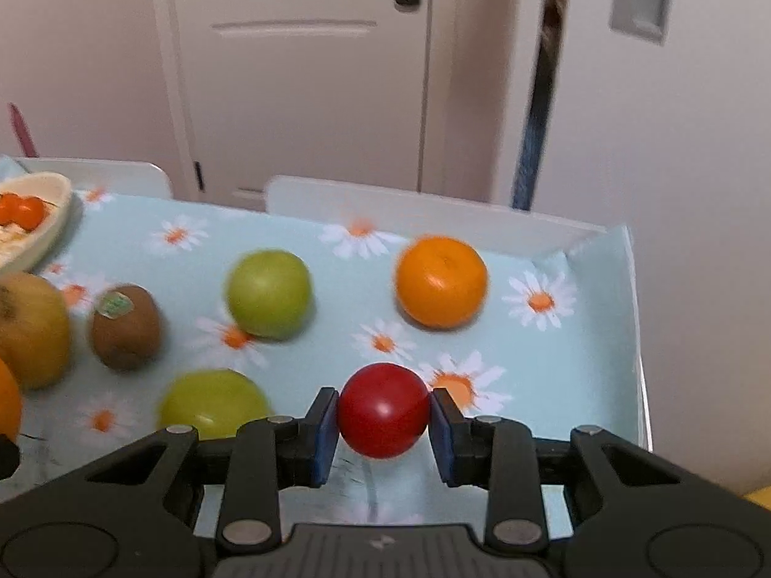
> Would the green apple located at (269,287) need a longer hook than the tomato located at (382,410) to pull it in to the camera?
Yes
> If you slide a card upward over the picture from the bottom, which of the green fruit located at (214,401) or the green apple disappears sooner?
The green fruit
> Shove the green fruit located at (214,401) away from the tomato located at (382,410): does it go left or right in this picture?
Left
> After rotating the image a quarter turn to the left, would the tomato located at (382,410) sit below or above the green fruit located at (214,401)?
Above
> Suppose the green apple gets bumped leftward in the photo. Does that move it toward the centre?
No
